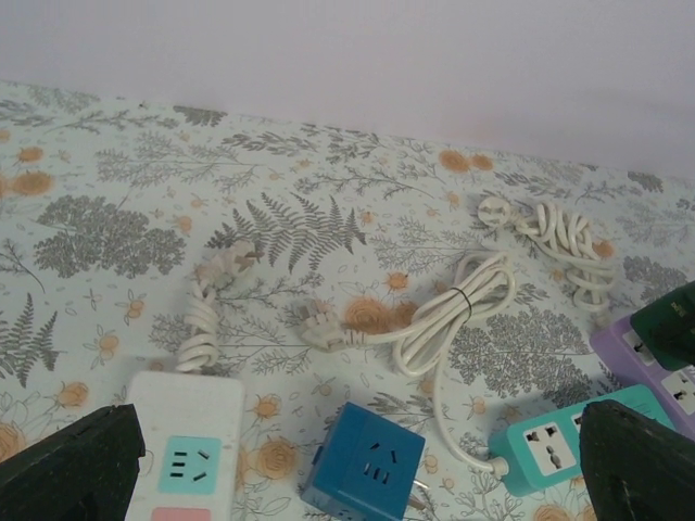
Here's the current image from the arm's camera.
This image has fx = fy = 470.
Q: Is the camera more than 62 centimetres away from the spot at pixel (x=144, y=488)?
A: no
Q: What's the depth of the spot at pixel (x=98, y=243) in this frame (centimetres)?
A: 40.9
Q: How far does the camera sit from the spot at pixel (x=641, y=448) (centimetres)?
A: 7.4
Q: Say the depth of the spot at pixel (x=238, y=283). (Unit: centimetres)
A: 41.8
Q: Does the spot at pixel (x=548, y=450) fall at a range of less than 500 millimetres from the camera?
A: yes
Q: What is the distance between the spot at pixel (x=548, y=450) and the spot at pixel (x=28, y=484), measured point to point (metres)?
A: 0.379
